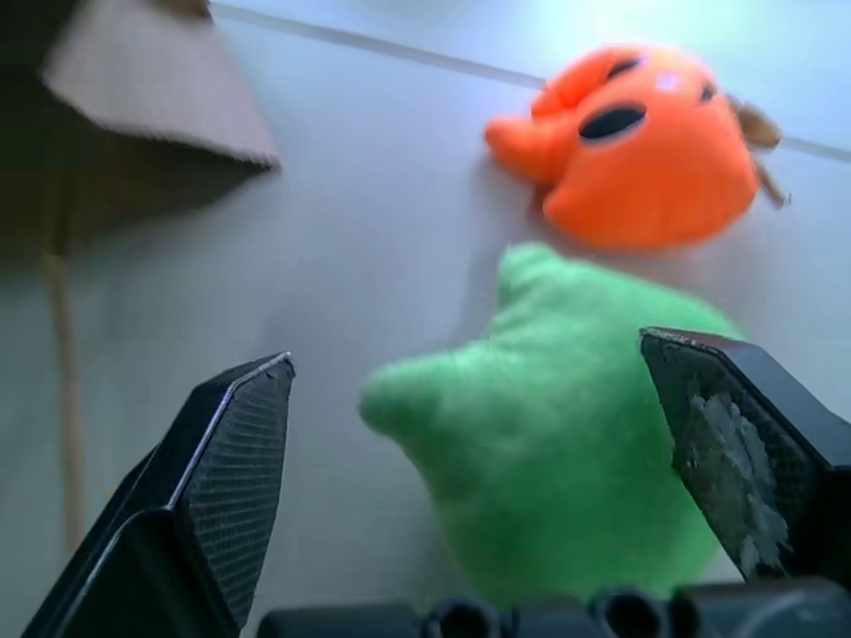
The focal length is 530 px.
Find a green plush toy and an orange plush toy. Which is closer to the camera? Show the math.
Green plush toy: at (533, 431), depth ≈ 10.0 cm
Orange plush toy: at (633, 138), depth ≈ 16.7 cm
Depths: 10.0 < 16.7
Answer: green plush toy
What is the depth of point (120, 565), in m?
0.056
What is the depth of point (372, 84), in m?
0.230
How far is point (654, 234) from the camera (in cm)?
17.8
